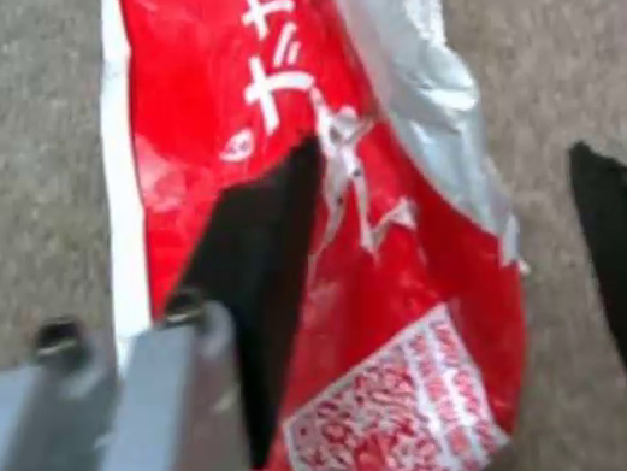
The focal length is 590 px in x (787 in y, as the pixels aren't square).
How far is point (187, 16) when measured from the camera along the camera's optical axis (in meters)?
0.180

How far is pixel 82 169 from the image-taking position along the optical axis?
0.181 meters

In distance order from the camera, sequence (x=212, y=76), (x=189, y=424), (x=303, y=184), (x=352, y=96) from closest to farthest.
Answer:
(x=189, y=424) → (x=303, y=184) → (x=352, y=96) → (x=212, y=76)

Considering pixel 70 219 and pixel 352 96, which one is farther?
pixel 70 219

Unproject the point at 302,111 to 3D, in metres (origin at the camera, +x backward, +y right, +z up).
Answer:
(-0.150, -0.002, 0.024)

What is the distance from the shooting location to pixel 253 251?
0.302 ft

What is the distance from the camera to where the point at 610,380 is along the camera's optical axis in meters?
0.139

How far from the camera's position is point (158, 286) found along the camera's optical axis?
0.144 metres

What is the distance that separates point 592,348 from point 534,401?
0.020 m

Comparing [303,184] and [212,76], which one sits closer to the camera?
[303,184]

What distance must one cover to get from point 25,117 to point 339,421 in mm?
128

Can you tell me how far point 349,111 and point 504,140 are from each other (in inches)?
2.29

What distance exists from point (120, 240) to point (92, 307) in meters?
0.020

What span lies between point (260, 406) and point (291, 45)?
0.299 ft

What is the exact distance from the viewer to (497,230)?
11.1cm

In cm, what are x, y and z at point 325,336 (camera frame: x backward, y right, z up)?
(-12.7, 0.3, -1.6)

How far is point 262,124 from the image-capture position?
156 millimetres

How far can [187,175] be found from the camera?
15.8 cm

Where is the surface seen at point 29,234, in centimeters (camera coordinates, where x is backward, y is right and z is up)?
(-17.4, -7.6, 0.1)

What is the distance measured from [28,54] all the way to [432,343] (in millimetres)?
155

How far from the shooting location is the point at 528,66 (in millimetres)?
183

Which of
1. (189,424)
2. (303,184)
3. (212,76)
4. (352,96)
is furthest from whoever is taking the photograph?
(212,76)

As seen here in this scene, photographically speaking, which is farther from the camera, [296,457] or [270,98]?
[270,98]
